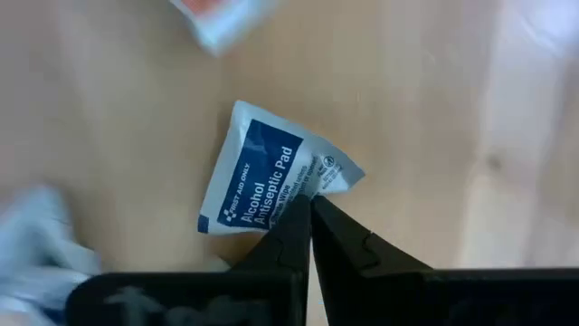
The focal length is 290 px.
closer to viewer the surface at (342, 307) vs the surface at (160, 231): surface at (342, 307)
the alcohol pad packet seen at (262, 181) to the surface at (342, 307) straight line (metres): 0.046
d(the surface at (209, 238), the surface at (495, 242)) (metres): 0.122
